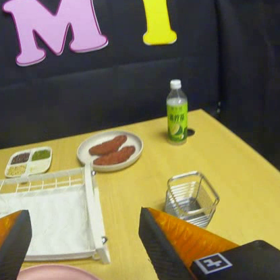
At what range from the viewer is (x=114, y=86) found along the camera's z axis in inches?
31.62

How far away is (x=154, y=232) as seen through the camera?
0.390ft

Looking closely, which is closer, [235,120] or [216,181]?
[216,181]

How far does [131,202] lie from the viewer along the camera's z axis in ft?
1.527

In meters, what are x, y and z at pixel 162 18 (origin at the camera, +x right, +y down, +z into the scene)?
(0.121, -0.537, 0.748)

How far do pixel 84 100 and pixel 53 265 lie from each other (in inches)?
25.42

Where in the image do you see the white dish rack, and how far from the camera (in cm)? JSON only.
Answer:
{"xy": [59, 220], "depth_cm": 42.2}

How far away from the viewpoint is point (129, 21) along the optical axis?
0.708m

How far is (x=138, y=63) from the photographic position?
797mm

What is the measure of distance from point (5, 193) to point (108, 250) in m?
0.336

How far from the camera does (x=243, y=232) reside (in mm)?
354

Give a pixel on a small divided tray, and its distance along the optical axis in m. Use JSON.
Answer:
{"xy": [29, 160], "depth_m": 0.619}

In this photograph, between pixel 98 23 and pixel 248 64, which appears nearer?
pixel 98 23

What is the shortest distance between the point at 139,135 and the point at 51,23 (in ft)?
1.754

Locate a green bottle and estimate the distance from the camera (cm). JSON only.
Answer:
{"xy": [177, 112], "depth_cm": 59.5}

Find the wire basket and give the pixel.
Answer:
(191, 200)

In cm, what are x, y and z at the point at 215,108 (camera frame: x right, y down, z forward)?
(38.6, -16.7, 105.6)

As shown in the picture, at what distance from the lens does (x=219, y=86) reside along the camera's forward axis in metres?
1.008

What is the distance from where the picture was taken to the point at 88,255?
328 mm

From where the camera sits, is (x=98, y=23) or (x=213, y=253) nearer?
(x=213, y=253)

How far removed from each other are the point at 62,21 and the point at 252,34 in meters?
0.774
